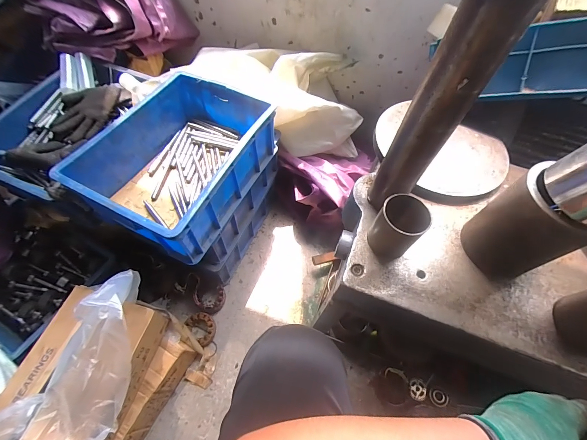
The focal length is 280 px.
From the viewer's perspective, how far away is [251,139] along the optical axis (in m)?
0.608

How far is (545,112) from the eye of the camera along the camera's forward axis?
2.071ft

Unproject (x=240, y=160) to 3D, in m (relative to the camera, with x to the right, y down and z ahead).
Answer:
(-0.114, -0.128, 0.599)

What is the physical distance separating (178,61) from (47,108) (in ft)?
1.684

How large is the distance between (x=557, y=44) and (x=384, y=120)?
0.304 meters

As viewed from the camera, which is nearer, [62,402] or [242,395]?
[242,395]

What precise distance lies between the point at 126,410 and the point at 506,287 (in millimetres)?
775

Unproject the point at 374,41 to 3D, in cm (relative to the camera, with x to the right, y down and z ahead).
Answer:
(24.5, -54.3, 84.0)

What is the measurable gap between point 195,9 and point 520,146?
1.053m

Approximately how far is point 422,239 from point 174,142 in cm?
64.7

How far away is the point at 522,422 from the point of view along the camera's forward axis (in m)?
0.290

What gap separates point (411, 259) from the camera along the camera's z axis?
0.454m

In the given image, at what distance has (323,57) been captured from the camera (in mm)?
806

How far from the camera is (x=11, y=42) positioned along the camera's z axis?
0.826 metres

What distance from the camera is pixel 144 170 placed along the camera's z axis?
2.277 ft

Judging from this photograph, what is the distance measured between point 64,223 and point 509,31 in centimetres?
95.4

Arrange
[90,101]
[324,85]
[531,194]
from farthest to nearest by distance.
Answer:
[324,85], [90,101], [531,194]

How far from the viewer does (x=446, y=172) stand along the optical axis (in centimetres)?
54.9

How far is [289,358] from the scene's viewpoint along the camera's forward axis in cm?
35.0

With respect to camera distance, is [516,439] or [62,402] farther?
[62,402]

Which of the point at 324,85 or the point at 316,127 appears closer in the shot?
the point at 316,127

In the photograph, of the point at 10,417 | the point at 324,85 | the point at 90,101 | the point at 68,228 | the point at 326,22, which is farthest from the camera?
the point at 324,85

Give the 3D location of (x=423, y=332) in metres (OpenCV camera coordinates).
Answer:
(0.333, 0.288, 0.707)
